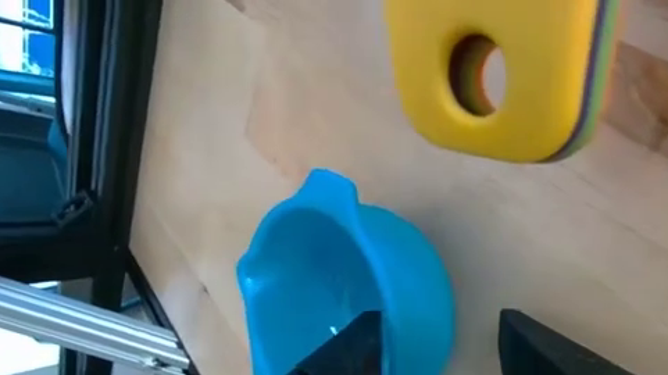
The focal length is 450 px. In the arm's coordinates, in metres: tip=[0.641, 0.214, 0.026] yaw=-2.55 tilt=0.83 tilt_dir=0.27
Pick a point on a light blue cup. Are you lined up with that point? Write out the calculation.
Light blue cup: at (340, 261)
Going straight down, the gripper lands at: (445, 327)
Offset right in the picture ≈ -0.040 m
Offset up in the picture ≈ 0.012 m
Picture right, in the arm's axes = (cos(yaw), sin(yaw)) = (cos(-2.55), sin(-2.55)) = (-0.830, -0.558)
Picture up, in the arm's axes = (-sin(yaw), cos(yaw)) = (0.558, -0.830)
Move = offset right × picture right + offset up × picture up = -0.040 × (-0.830, -0.558) + 0.012 × (0.558, -0.830) = (0.040, 0.012) m
Target = tip + move = (0.641, 0.214) + (0.040, 0.012) = (0.681, 0.226) m
Length of the move = √(0.040² + 0.012²) = 0.042 m
Lined up (within 0.02 m)? 0.042 ≥ 0.02, so no
